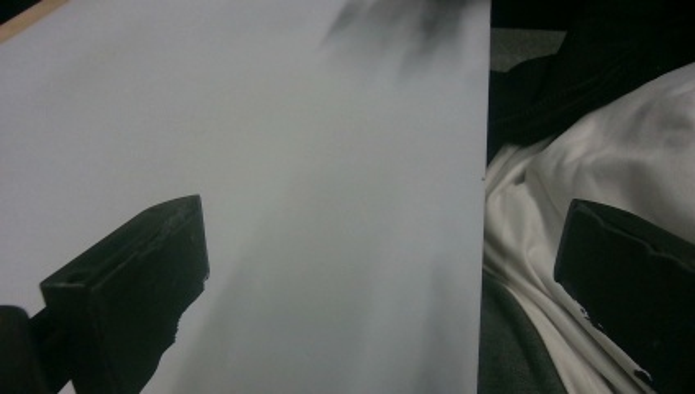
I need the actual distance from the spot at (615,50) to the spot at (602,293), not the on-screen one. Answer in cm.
I'd say 28.4 cm.
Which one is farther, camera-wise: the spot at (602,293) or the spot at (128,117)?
The spot at (128,117) is the farther one.
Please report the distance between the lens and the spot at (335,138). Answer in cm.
That's 25.1 cm.
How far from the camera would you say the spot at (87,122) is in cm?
Close to 28.4 cm.
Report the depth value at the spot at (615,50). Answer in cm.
The depth is 27.3 cm.
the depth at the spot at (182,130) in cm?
Maybe 26.8 cm.
